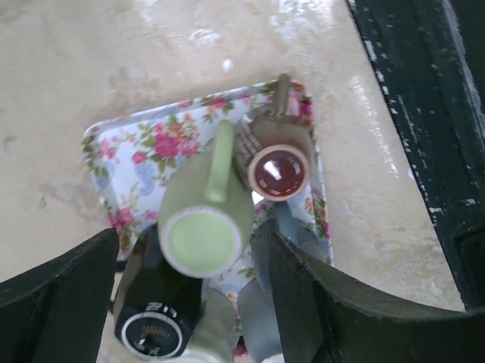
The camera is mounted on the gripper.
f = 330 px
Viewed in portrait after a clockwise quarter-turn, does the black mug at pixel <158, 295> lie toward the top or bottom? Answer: top
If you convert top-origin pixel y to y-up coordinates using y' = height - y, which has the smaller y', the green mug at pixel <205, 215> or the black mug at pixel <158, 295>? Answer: the black mug
